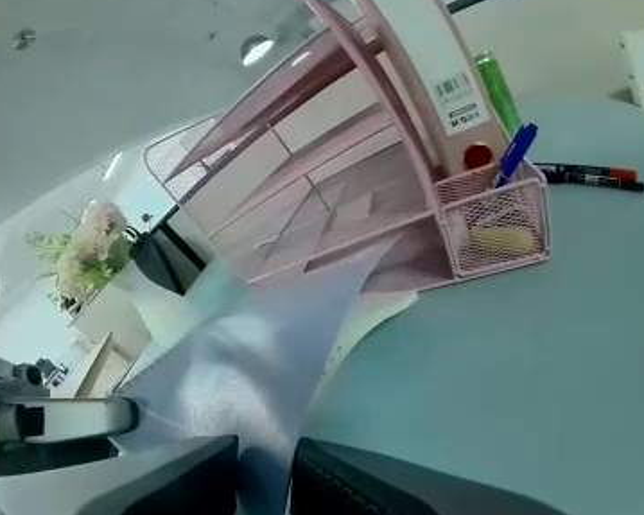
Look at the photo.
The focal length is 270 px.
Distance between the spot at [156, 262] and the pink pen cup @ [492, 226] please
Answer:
about 926 mm
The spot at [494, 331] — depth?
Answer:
about 200 mm
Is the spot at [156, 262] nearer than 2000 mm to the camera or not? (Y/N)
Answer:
Y
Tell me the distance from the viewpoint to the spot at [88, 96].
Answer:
about 2161 mm
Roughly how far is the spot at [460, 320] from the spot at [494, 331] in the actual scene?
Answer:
about 32 mm
